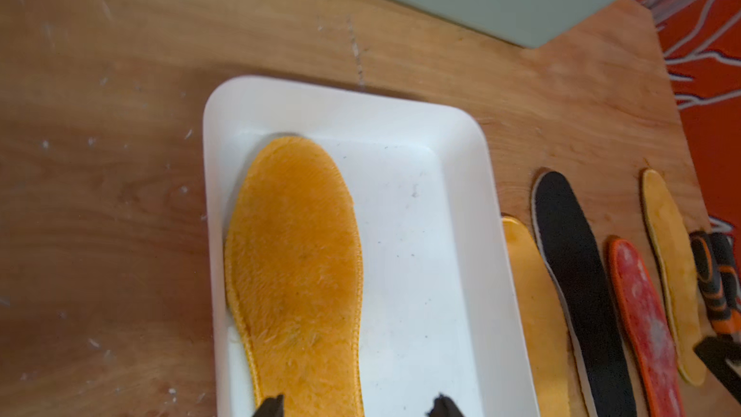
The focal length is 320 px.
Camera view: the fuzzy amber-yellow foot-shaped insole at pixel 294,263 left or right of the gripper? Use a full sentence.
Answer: With the gripper as reference, the fuzzy amber-yellow foot-shaped insole at pixel 294,263 sits to the left.
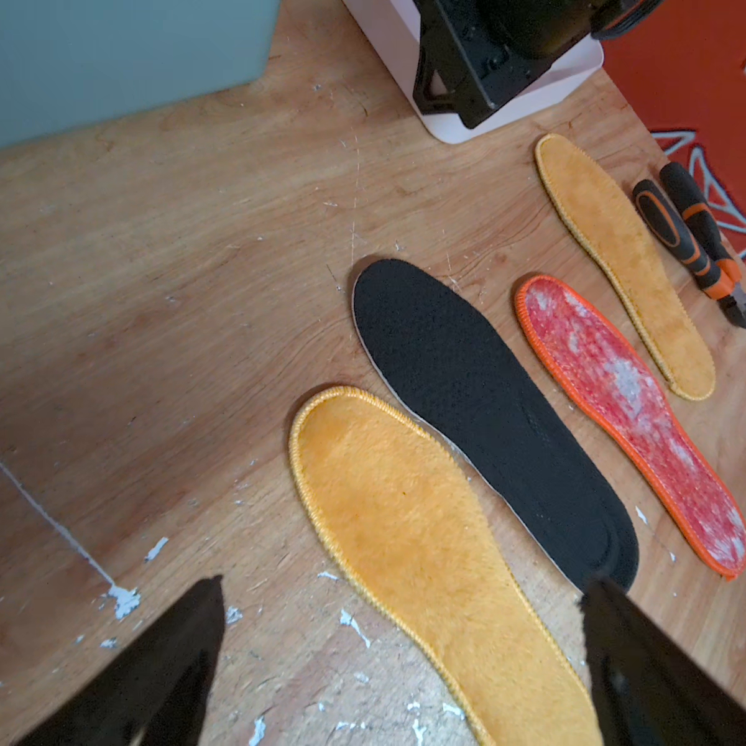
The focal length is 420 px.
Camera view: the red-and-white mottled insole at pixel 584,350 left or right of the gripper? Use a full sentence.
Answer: With the gripper as reference, the red-and-white mottled insole at pixel 584,350 sits to the right.
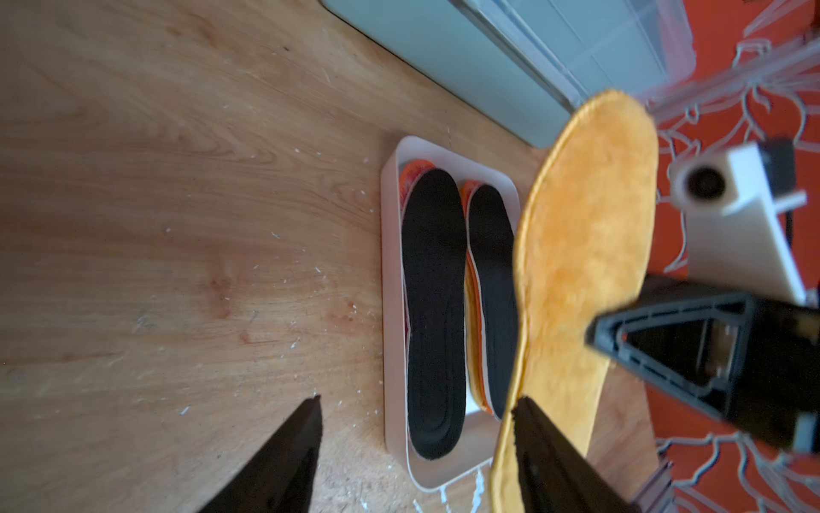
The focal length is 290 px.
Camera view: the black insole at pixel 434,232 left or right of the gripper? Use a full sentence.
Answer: With the gripper as reference, the black insole at pixel 434,232 sits to the right.
